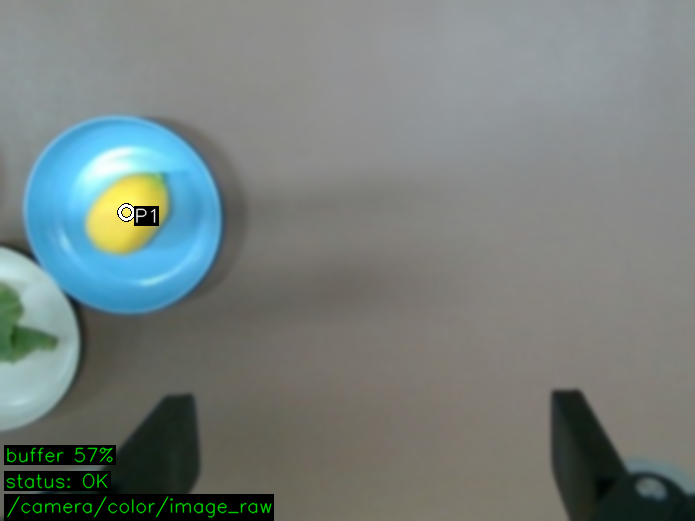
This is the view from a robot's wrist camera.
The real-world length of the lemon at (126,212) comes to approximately 8.3 cm.
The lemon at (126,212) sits 54.1 cm from the camera.
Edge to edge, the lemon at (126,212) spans 5.7 cm.
